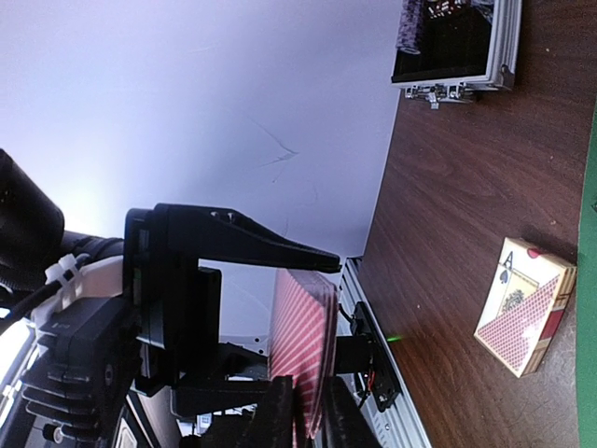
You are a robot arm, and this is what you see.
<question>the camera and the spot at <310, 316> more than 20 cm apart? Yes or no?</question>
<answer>No</answer>
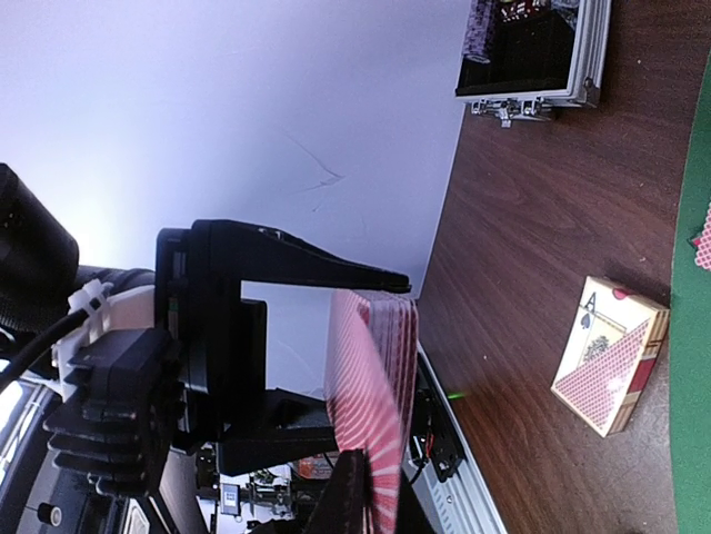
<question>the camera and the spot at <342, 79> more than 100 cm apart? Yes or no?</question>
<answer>No</answer>
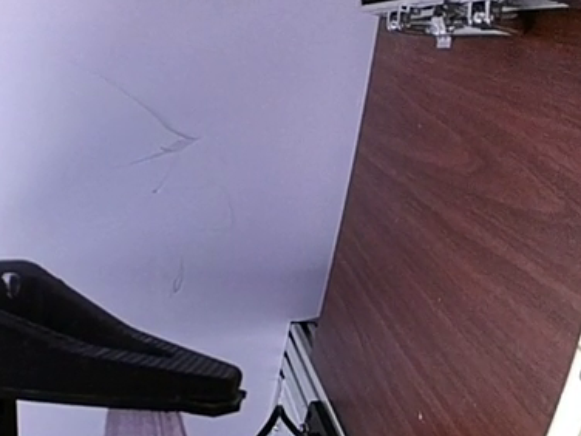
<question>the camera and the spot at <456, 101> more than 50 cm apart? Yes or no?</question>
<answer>No</answer>
